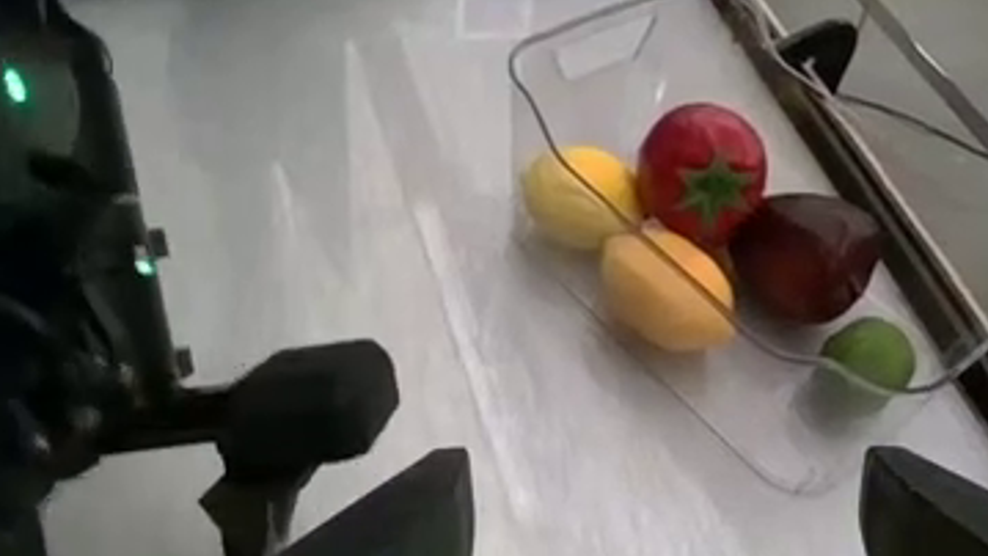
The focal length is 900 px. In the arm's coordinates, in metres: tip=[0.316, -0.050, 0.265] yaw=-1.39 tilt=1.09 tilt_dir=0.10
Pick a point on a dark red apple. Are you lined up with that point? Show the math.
Dark red apple: at (804, 249)
Spot straight below the gripper: below the image
Offset right in the image ~ 0.135 m
Offset up in the image ~ 0.284 m
Image right, in the arm's axes = (cos(yaw), sin(yaw)) = (cos(-1.39), sin(-1.39)) = (0.180, -0.984)
Image up, in the arm's axes = (-sin(yaw), cos(yaw)) = (0.984, 0.180)
Move = offset right * image right + offset up * image up = 0.135 * (0.180, -0.984) + 0.284 * (0.984, 0.180) = (0.304, -0.082) m
New position = tip + move = (0.316, -0.050) + (0.304, -0.082) = (0.620, -0.132) m
Distance to move = sqrt(0.304**2 + (-0.082)**2) = 0.315 m
Lined up (within 0.02 m)? 0.315 >= 0.02, so no
